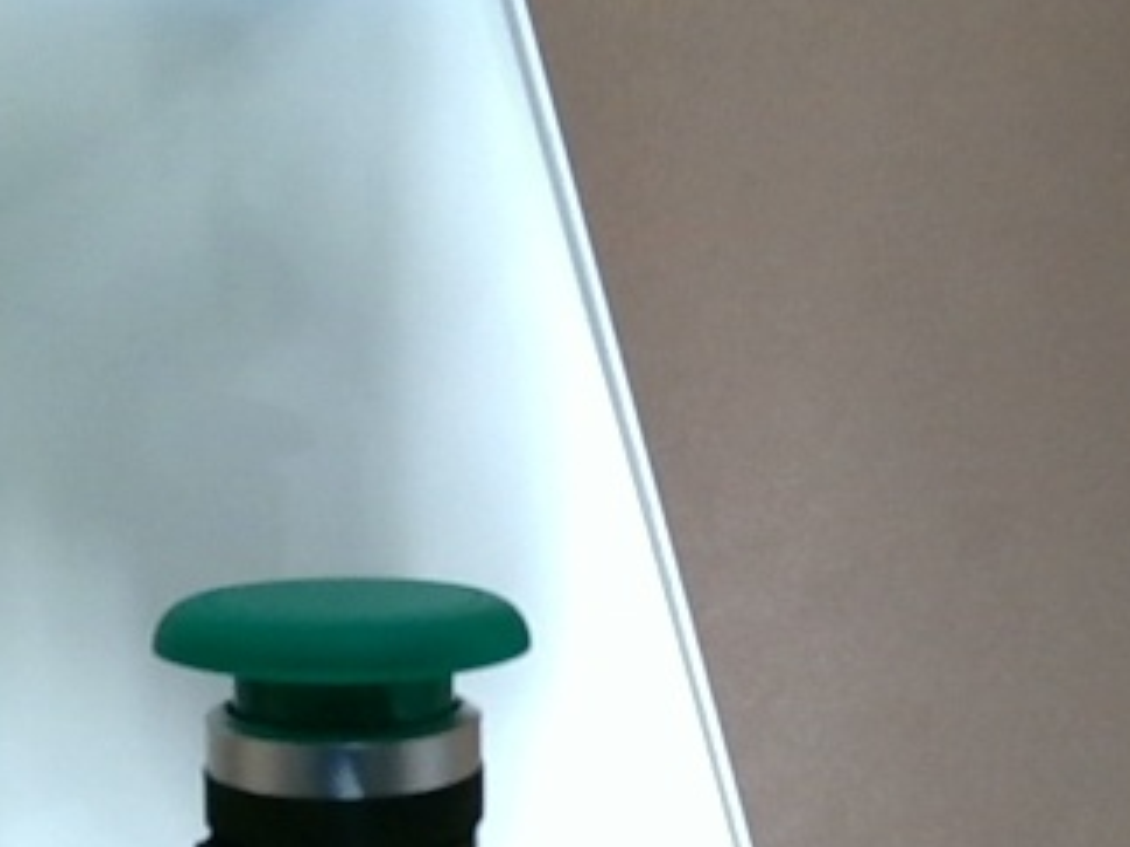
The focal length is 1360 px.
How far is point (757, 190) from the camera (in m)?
0.300
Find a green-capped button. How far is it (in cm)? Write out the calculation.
Position in the image: (337, 656)
Edge pixels: (162, 656), (512, 656)
Size in the image = 512 - 162 = 350 px
True size ~ 3.5 cm
Depth = focal length * true size / size in the image = 1360 * 3.5 / 350 = 13.6 cm
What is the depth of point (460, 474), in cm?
23.7
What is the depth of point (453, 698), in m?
0.144
